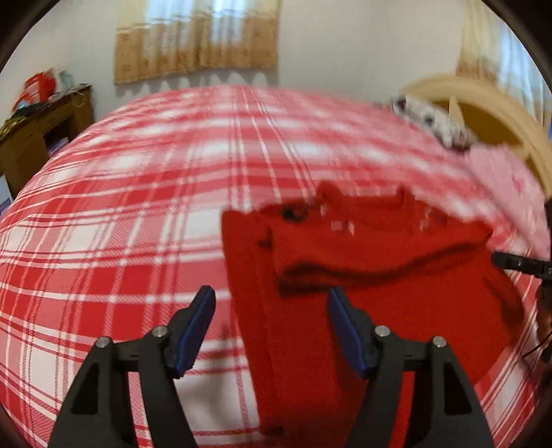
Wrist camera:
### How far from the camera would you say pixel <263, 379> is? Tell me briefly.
Somewhere near 11.1 centimeters.

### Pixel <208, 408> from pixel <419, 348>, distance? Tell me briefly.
~12.6 centimeters

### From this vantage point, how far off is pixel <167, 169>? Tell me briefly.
It's roughly 27.6 centimeters from the lens.

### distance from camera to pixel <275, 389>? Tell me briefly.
Close to 10.5 centimeters.

